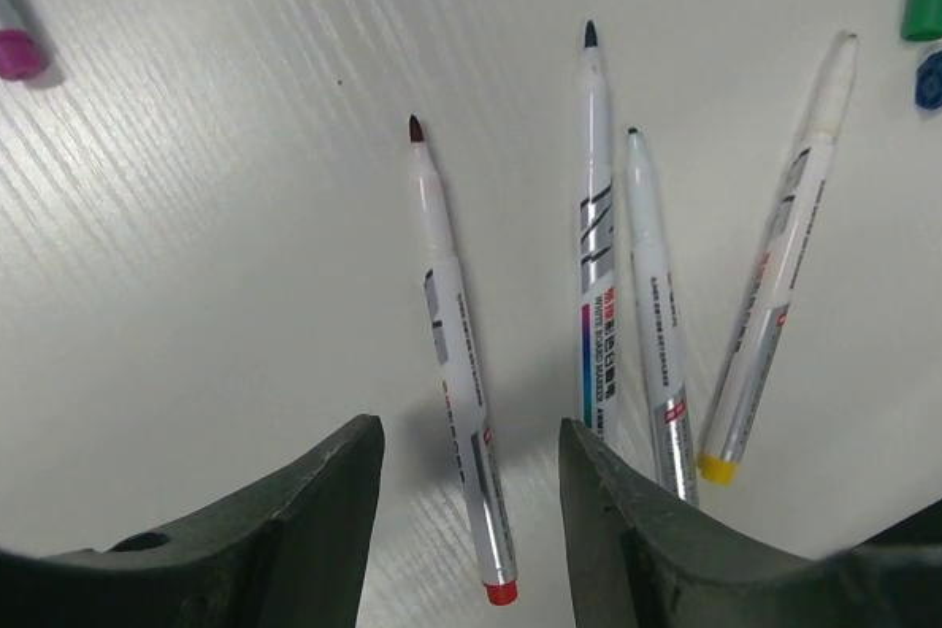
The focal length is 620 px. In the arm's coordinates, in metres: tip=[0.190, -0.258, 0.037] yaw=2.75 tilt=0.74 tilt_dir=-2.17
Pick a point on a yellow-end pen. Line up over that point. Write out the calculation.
Yellow-end pen: pixel (774, 287)
Where the gripper would land: (485, 413)
Gap right in the picture ≈ 0.080 m
Gap up in the picture ≈ 0.033 m
Picture right, in the arm's axes = (cos(yaw), sin(yaw)) = (cos(2.75), sin(2.75)) = (-0.924, 0.382)
Picture up, in the arm's axes = (-sin(yaw), cos(yaw)) = (-0.382, -0.924)
Move = gap right * picture right + gap up * picture up = 0.080 * (-0.924, 0.382) + 0.033 * (-0.382, -0.924) = (-0.087, 0.000) m
Target = tip + move = (0.190, -0.258) + (-0.087, 0.000) = (0.103, -0.258) m
Length of the move = sqrt((-0.087)^2 + 0.000^2) = 0.087 m
Lined up to begin with (within 0.02 m)? 0.087 >= 0.02, so no
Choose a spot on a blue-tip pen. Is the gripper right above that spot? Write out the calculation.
Blue-tip pen: pixel (595, 257)
Where the gripper would land: (485, 413)
Gap right in the picture ≈ 0.029 m
Gap up in the picture ≈ 0.042 m
Picture right, in the arm's axes = (cos(yaw), sin(yaw)) = (cos(2.75), sin(2.75)) = (-0.924, 0.382)
Picture up, in the arm's axes = (-sin(yaw), cos(yaw)) = (-0.382, -0.924)
Move = gap right * picture right + gap up * picture up = 0.029 * (-0.924, 0.382) + 0.042 * (-0.382, -0.924) = (-0.043, -0.028) m
Target = tip + move = (0.190, -0.258) + (-0.043, -0.028) = (0.147, -0.286) m
Length of the move = sqrt((-0.043)^2 + (-0.028)^2) = 0.051 m
Lined up (within 0.02 m)? 0.051 >= 0.02, so no
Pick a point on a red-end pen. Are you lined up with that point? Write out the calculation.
Red-end pen: pixel (457, 370)
Where the gripper would land: (485, 413)
Gap right in the picture ≈ -0.008 m
Gap up in the picture ≈ 0.012 m
Picture right, in the arm's axes = (cos(yaw), sin(yaw)) = (cos(2.75), sin(2.75)) = (-0.924, 0.382)
Picture up, in the arm's axes = (-sin(yaw), cos(yaw)) = (-0.382, -0.924)
Move = gap right * picture right + gap up * picture up = -0.008 * (-0.924, 0.382) + 0.012 * (-0.382, -0.924) = (0.003, -0.014) m
Target = tip + move = (0.190, -0.258) + (0.003, -0.014) = (0.193, -0.272) m
Length of the move = sqrt(0.003^2 + (-0.014)^2) = 0.014 m
Lined up (within 0.02 m)? 0.014 < 0.02, so yes
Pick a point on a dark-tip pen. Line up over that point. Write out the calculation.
Dark-tip pen: pixel (655, 321)
Where the gripper would land: (485, 413)
Gap right in the picture ≈ 0.046 m
Gap up in the picture ≈ 0.024 m
Picture right, in the arm's axes = (cos(yaw), sin(yaw)) = (cos(2.75), sin(2.75)) = (-0.924, 0.382)
Picture up, in the arm's axes = (-sin(yaw), cos(yaw)) = (-0.382, -0.924)
Move = gap right * picture right + gap up * picture up = 0.046 * (-0.924, 0.382) + 0.024 * (-0.382, -0.924) = (-0.052, -0.005) m
Target = tip + move = (0.190, -0.258) + (-0.052, -0.005) = (0.138, -0.263) m
Length of the move = sqrt((-0.052)^2 + (-0.005)^2) = 0.052 m
Lined up to begin with (within 0.02 m)? 0.052 >= 0.02, so no
